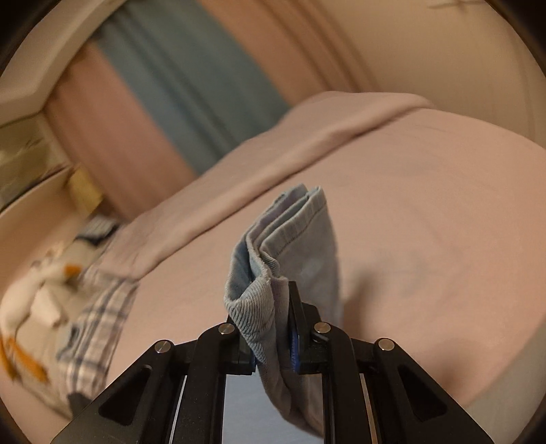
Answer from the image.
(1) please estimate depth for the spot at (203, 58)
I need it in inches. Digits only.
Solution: 39.6
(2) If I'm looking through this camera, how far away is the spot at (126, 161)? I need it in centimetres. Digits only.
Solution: 120.1
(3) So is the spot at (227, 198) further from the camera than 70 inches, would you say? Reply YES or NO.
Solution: NO
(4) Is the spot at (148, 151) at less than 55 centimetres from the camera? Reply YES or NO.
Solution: NO
